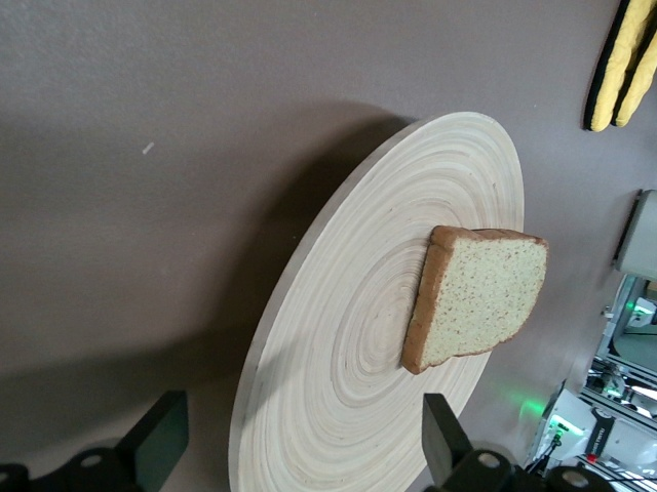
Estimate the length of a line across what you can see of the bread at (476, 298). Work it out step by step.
True size ≈ 10.8 cm
Edges: (462, 355), (494, 230)
Size in the image = √((494 − 462)² + (355 − 230)²) = 129 px
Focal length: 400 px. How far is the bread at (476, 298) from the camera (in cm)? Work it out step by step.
Distance from the camera = focal length × true size ÷ size in the image = 400 × 10.8 ÷ 129 = 33.5 cm
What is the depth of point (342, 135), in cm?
21.3
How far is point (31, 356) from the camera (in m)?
0.137
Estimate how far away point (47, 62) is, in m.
0.116
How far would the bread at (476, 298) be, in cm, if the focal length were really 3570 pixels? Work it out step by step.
Distance from the camera = focal length × true size ÷ size in the image = 3570 × 10.8 ÷ 129 = 298.9 cm
